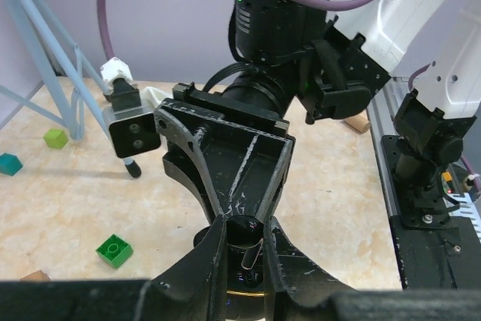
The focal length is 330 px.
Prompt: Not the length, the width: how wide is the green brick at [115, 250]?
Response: 3.9 cm

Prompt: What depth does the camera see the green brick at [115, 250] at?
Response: 43.5 cm

